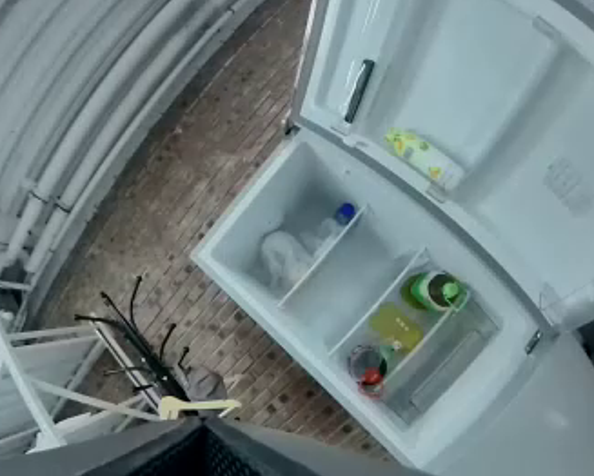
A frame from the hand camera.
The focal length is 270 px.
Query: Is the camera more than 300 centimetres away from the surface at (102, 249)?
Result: no
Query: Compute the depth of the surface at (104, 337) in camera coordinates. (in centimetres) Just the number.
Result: 117.0
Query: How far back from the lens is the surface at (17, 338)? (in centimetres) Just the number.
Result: 74.0
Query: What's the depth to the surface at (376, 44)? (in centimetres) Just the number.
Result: 48.4
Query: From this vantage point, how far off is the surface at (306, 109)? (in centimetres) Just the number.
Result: 67.3
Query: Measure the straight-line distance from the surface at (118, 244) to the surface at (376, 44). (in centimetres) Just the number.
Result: 152.8
